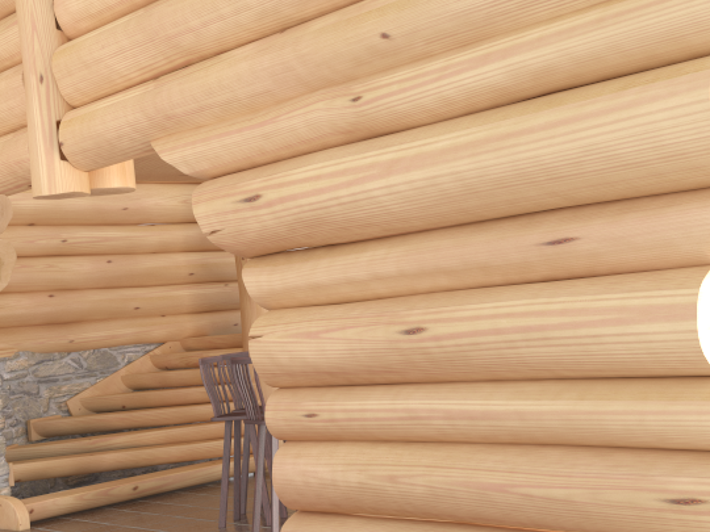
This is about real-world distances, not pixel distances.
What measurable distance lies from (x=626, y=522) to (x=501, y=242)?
1.40m

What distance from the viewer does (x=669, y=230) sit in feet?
15.6

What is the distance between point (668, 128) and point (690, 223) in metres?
0.40

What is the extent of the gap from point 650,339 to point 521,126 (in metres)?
1.12

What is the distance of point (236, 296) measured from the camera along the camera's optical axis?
13.5 m

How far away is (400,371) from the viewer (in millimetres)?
5870

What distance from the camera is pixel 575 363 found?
16.5 feet

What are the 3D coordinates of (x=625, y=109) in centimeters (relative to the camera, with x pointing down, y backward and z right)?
(-64, -474, 110)

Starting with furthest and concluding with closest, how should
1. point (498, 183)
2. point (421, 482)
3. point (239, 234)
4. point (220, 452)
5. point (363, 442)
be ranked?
point (220, 452), point (239, 234), point (363, 442), point (421, 482), point (498, 183)

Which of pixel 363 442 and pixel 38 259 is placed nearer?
pixel 363 442

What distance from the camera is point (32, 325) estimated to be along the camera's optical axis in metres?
12.0

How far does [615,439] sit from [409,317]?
128 cm

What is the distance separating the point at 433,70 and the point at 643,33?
119cm

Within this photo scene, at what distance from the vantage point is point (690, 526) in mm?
4617

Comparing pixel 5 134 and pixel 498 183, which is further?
pixel 5 134

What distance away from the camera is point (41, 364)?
1195cm

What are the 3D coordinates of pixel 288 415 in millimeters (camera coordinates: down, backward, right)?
(839, -6506, -371)

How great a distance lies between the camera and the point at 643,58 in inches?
190

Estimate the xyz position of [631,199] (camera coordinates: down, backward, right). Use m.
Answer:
(-0.29, -5.01, 1.19)

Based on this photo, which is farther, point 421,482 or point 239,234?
point 239,234

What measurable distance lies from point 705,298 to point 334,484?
2.41 metres

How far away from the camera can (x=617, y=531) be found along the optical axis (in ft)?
16.2

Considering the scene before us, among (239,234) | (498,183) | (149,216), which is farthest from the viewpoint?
(149,216)
